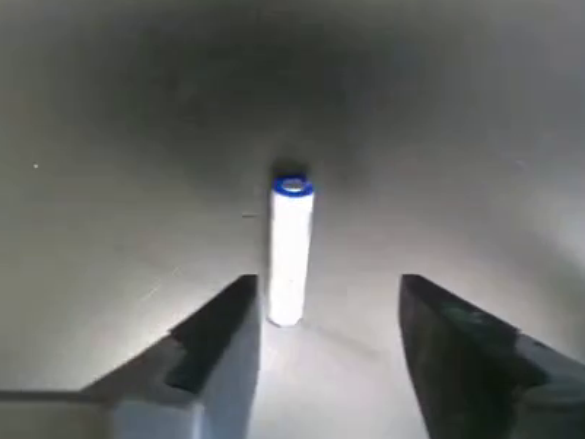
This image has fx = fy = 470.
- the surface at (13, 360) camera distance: 15cm
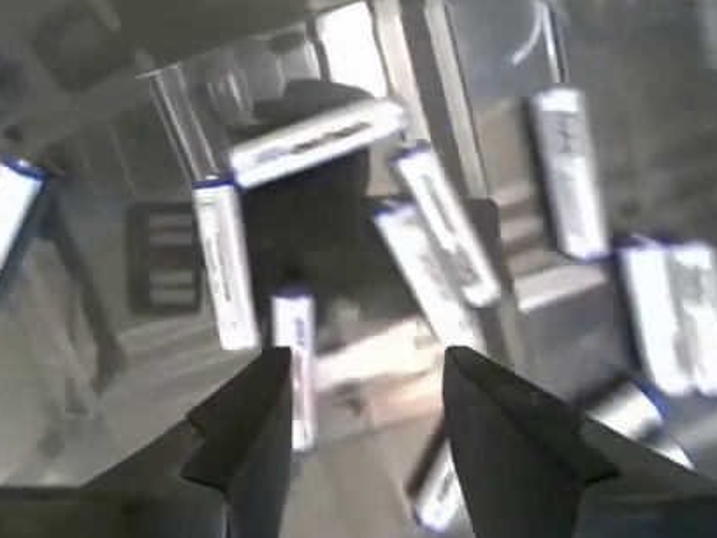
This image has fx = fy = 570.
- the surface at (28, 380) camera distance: 15cm
